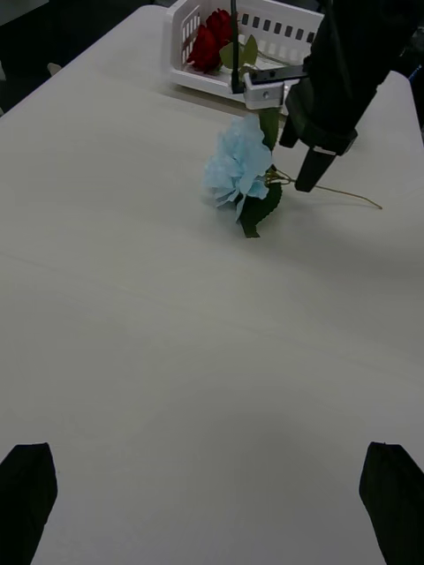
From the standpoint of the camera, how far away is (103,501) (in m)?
0.281

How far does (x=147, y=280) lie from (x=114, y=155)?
24.3 centimetres

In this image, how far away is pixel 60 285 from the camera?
39.1cm

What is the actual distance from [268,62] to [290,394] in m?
0.753

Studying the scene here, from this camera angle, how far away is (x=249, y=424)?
0.334 m

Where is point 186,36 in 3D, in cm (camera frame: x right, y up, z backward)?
(-4.6, 48.7, -67.6)

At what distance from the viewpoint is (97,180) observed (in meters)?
0.498

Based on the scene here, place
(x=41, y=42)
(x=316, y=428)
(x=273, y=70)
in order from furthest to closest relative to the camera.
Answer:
(x=41, y=42) > (x=273, y=70) > (x=316, y=428)

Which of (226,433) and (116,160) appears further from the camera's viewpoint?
(116,160)

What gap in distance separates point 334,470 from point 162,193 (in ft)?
1.312

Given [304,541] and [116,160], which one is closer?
[304,541]

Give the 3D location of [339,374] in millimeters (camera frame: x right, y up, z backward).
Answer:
(141, -101, -377)

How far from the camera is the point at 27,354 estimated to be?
1.119 ft

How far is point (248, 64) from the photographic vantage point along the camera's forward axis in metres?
0.688

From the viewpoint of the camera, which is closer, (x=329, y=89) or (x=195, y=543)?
(x=195, y=543)

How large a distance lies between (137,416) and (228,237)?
25.6 centimetres

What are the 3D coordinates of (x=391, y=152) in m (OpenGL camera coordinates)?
(0.350, 0.253, -0.663)

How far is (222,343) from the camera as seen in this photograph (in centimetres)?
37.8

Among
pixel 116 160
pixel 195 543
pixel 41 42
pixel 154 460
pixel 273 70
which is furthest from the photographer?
pixel 41 42

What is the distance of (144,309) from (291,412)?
189 millimetres

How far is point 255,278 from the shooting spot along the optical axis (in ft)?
1.433

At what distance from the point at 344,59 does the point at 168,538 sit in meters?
0.451

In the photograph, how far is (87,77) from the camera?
0.659 meters
